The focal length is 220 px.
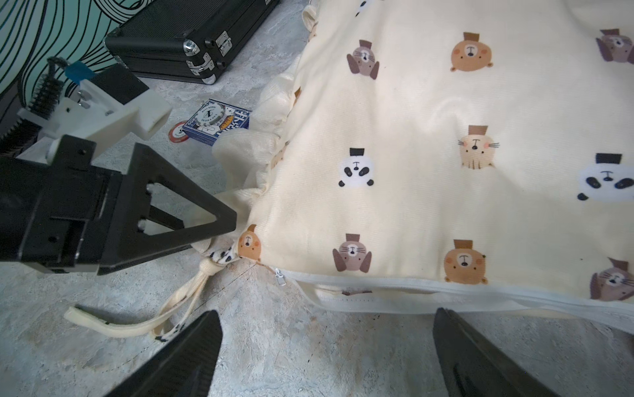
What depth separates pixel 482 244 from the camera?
0.15m

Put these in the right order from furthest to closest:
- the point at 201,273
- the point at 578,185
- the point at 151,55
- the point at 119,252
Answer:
the point at 151,55, the point at 201,273, the point at 578,185, the point at 119,252

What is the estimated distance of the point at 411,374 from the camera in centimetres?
16.5

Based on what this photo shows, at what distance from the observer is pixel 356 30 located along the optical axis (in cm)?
19.3

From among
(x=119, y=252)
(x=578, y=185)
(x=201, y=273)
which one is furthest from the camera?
(x=201, y=273)

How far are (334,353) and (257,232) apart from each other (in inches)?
4.33

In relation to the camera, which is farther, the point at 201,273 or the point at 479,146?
the point at 201,273

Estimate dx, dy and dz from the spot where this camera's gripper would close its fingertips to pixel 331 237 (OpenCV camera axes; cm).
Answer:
(1.0, -2.2, 7.8)

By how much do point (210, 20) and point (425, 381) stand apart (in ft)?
1.70

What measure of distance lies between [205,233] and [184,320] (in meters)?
0.10

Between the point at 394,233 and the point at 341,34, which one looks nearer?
the point at 394,233

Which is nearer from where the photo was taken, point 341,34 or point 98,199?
point 98,199

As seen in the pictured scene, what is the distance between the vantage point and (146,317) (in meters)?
0.21

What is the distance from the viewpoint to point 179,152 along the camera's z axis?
32.2 cm

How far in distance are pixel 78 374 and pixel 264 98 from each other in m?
0.31

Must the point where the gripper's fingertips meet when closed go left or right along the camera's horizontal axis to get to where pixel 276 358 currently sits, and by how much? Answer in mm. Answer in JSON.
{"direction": "left", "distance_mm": 35}

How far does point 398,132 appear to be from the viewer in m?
0.18

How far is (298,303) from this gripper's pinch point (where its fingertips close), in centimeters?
11.3

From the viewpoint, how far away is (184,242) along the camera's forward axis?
15.4 centimetres

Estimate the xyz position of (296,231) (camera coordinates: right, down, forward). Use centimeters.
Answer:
(-1.7, 2.5, 17.7)

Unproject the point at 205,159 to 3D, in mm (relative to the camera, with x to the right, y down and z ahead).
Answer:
(-154, -49, 307)

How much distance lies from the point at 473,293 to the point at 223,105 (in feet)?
1.16

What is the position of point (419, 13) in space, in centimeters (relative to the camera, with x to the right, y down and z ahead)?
(8.4, -14.1, 18.2)

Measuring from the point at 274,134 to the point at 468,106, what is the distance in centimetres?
17.8

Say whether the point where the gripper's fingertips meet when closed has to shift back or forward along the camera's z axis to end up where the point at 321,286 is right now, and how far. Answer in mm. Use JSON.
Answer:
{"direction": "forward", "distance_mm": 82}

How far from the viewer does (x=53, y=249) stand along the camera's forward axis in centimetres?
11.2

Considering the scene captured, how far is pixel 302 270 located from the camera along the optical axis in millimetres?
172
